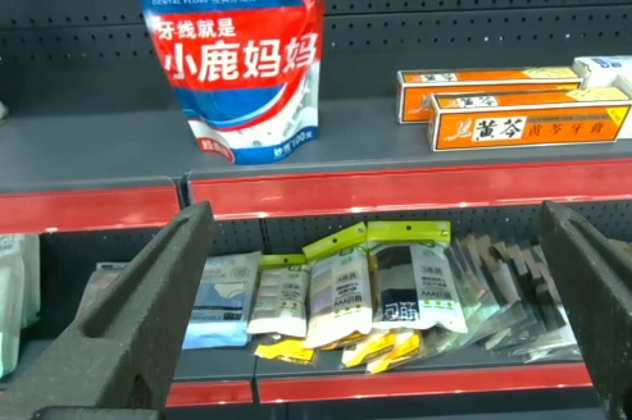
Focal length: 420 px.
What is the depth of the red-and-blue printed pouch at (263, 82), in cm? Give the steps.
Physical size ~ 13.0 cm
Edge pixels: (169, 82), (318, 82)
Size in the image = 318 - 169 = 149 px
Depth = focal length * physical size / size in the image = 420 * 13.0 / 149 = 36.6 cm
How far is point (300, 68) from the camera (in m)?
0.368
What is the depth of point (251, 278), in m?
0.806
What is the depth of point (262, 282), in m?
0.808
